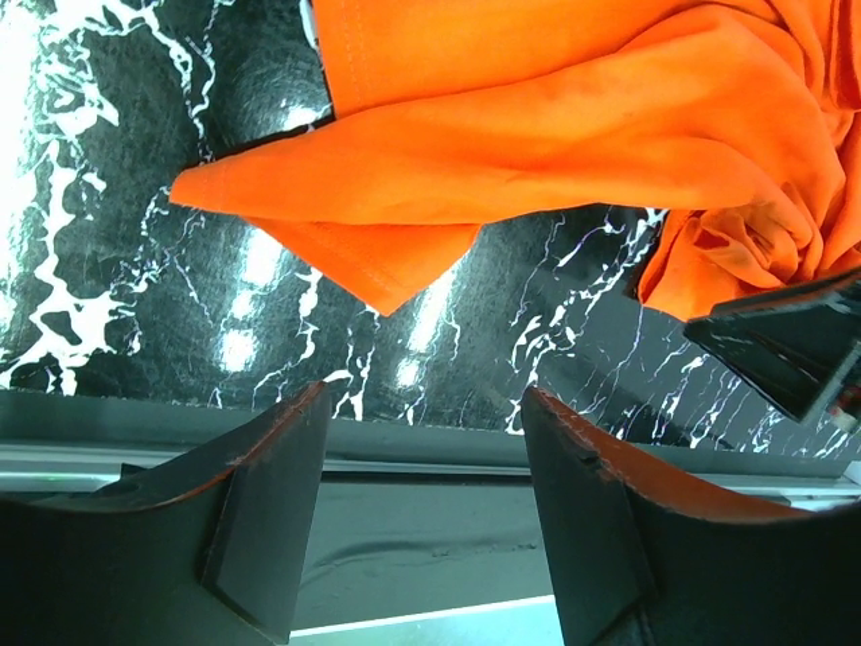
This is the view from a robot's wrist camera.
distance gripper fingertips→the cloth @ (486, 111)? No need to be exact. Say it as you would aloud. fifteen centimetres
